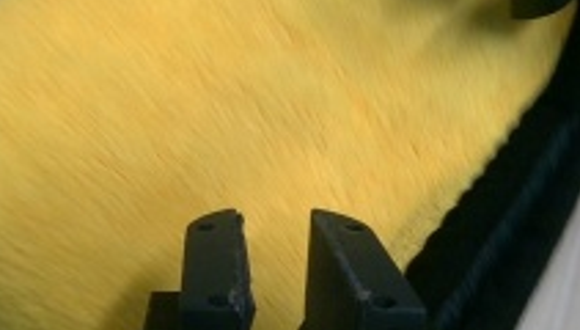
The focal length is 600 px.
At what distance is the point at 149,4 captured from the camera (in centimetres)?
17.4

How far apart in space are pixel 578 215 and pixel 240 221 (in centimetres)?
12.8

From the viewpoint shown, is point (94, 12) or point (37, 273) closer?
point (37, 273)

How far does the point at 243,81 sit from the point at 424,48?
6.3 centimetres

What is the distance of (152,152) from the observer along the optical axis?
14.1cm

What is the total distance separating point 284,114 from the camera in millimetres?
167

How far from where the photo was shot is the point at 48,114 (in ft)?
0.44

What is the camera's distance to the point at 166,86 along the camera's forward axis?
0.16 metres

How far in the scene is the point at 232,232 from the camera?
0.306 feet

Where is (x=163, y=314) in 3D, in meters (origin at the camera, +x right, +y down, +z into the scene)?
(-0.018, 0.021, 0.082)

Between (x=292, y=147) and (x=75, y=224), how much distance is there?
0.07 m

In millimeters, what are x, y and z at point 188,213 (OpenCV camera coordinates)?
(-23, 11, 132)

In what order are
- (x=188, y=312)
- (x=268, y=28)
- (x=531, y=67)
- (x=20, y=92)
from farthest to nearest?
(x=531, y=67), (x=268, y=28), (x=20, y=92), (x=188, y=312)

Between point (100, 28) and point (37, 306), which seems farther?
point (100, 28)

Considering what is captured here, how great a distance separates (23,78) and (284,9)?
83 millimetres

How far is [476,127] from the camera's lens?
18.6 cm

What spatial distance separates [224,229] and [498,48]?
0.14 meters

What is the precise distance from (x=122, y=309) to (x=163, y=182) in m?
0.04

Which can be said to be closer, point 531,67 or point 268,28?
point 268,28

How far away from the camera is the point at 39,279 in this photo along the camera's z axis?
0.10 meters

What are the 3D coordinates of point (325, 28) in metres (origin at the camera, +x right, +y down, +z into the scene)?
(0.010, -0.041, 0.189)

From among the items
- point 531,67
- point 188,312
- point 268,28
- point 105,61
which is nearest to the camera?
point 188,312

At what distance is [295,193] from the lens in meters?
0.15
